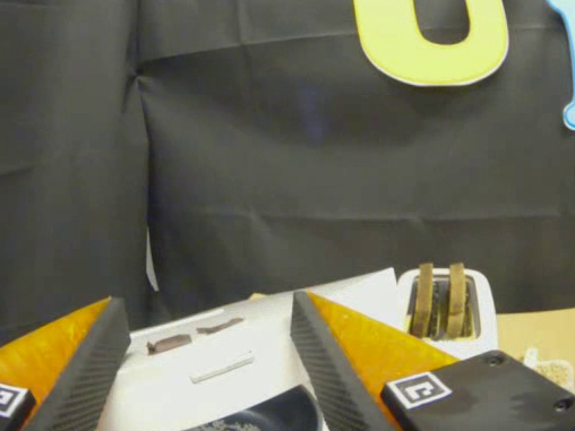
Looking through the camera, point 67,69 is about 64 centimetres away.
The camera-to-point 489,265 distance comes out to 69 centimetres.
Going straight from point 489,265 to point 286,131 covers 55 centimetres.
